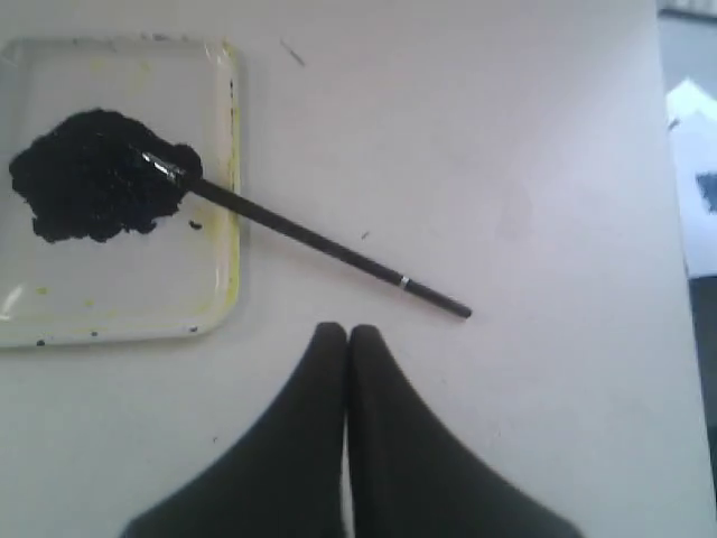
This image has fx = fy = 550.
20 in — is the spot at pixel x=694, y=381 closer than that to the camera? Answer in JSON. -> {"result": true}
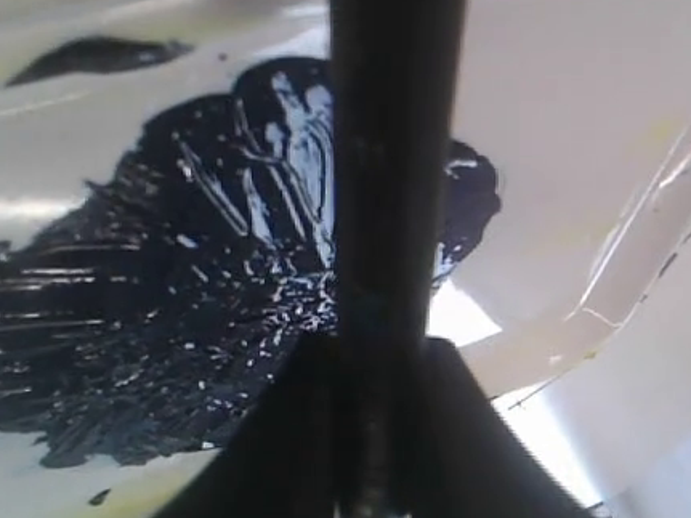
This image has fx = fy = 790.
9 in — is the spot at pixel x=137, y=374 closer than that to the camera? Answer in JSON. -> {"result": true}
